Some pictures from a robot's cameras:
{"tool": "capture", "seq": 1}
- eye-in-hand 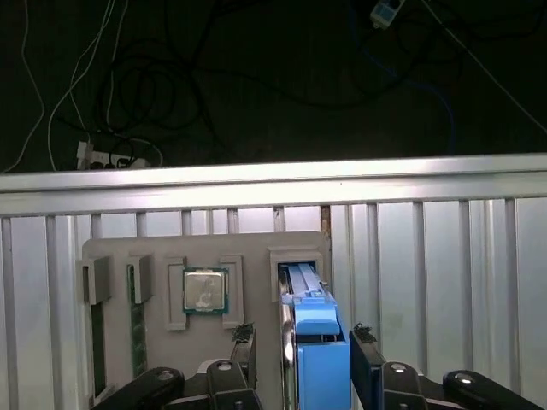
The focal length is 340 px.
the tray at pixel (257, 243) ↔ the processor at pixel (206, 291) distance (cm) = 5.7
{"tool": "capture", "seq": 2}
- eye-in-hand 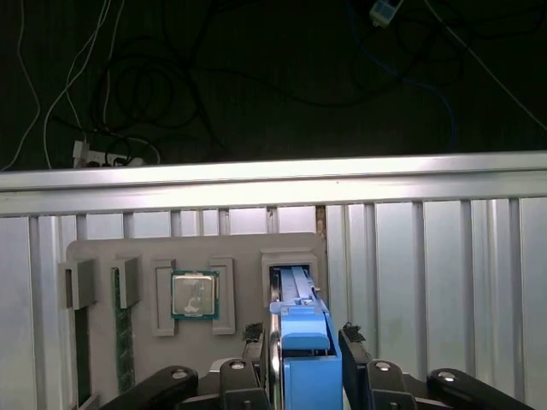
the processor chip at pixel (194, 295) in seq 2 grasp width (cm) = 3.6
